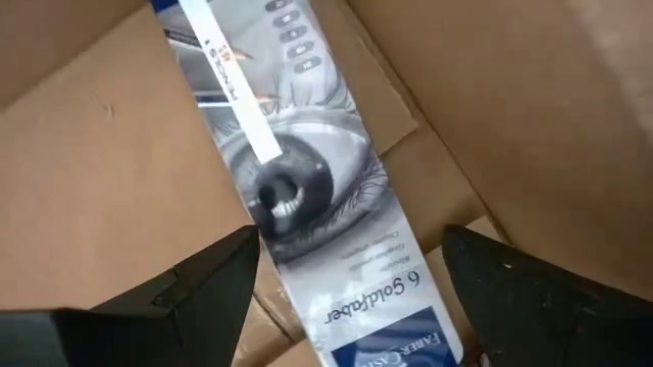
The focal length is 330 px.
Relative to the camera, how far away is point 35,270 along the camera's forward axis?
0.155m

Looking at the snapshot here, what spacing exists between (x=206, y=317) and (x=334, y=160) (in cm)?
6.8

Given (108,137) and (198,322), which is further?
(108,137)

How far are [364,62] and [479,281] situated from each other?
0.100 metres

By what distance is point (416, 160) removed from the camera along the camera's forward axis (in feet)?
0.485

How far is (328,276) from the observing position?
0.120 metres

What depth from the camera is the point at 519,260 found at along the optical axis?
0.078m

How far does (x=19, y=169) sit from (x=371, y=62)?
0.547ft

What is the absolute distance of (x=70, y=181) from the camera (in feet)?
0.492

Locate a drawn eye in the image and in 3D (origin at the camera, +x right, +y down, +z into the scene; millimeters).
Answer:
(327, 218), at (1, 12, 119)

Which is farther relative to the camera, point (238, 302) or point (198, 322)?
point (238, 302)

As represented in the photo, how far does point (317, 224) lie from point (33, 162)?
0.136m

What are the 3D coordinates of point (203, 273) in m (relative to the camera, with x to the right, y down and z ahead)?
(-0.026, 0.019, 0.071)

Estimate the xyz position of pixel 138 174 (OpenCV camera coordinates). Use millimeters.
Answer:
(-85, -5, 150)

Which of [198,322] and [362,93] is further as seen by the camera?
[362,93]

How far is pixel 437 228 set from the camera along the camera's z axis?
0.150 meters

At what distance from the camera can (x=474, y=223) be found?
149 mm

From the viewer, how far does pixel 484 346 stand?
86 mm
